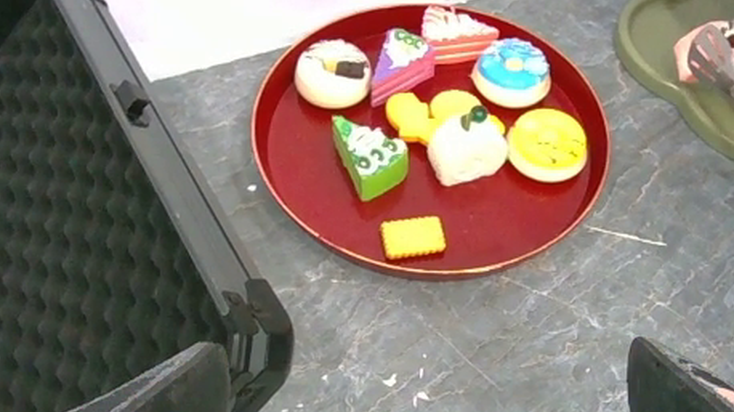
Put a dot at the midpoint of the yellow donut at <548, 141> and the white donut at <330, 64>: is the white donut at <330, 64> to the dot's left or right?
Left

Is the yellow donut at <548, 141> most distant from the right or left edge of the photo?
Left

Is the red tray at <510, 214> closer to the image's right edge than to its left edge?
Yes

